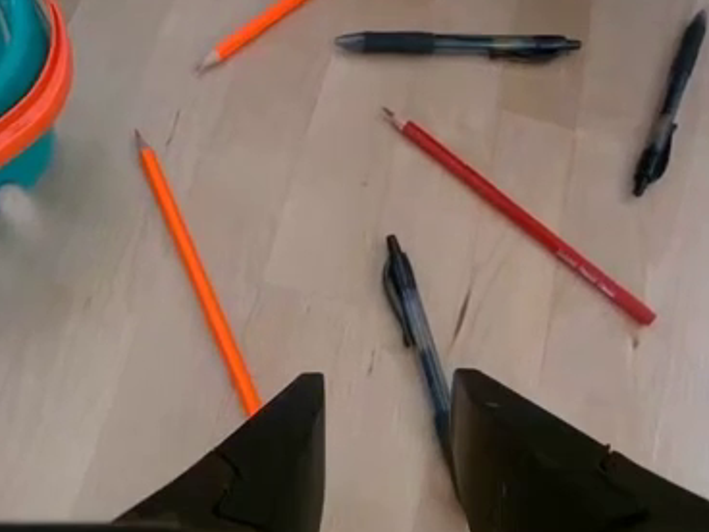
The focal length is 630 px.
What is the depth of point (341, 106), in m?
0.33
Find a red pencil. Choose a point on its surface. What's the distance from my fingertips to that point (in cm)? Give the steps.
Where the fingertips would meet: pixel (375, 405), depth: about 11.0 cm
Red pencil: pixel (588, 270), depth: about 31.3 cm
Ahead = object depth - fingertip depth = 31.3 - 11.0 = 20.3 cm
Right of the fingertips: about 12.7 cm
Down from the fingertips: about -3.2 cm
Straight-line distance = sqrt(ahead^2 + right^2 + down^2) = sqrt(20.3^2 + 12.7^2 + (-3.2)^2) = 24.2 cm
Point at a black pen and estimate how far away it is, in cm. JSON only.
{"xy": [656, 155], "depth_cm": 33.6}
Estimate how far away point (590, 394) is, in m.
0.30
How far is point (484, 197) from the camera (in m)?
0.32
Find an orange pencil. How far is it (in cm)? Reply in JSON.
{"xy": [241, 378], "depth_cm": 28.0}
